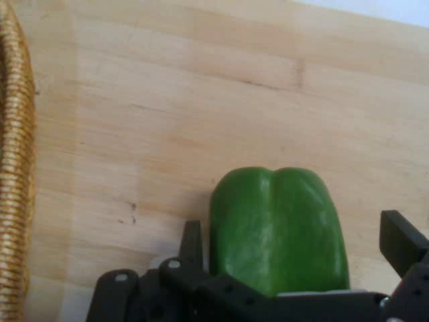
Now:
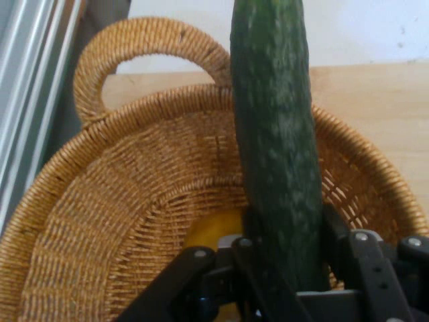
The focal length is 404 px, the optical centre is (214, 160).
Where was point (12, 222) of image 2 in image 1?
out of view
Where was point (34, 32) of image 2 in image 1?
out of view
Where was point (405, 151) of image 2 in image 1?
[101, 54]
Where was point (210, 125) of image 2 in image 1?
out of view
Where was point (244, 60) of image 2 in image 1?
out of view
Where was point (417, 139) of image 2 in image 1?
[115, 45]
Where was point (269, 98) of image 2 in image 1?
out of view
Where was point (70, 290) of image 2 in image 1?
out of view
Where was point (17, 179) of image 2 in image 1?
out of view
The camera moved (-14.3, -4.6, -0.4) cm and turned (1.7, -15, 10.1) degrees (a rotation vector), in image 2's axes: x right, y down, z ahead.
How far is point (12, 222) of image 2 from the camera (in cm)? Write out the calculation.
In image 1: out of view, so can't triangulate
Estimated depth ~ 26.0 cm
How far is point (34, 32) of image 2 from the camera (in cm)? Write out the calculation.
In image 1: out of view, so can't triangulate
Estimated depth ~ 51.9 cm
